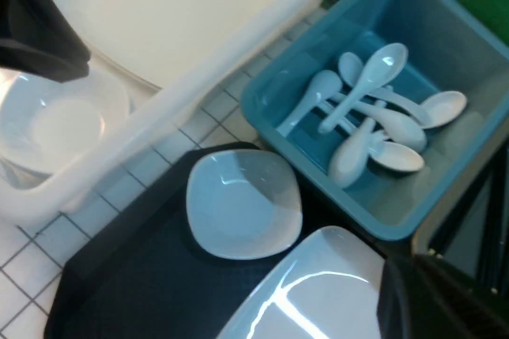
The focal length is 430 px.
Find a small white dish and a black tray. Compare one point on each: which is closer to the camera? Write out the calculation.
Small white dish: pixel (243, 199), depth ≈ 49.7 cm
Black tray: pixel (147, 287), depth ≈ 45.0 cm
Compare the depths: 45.0 < 49.7
Closer: black tray
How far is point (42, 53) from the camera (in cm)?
23.2
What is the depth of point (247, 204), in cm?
49.6
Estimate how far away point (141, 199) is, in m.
0.457
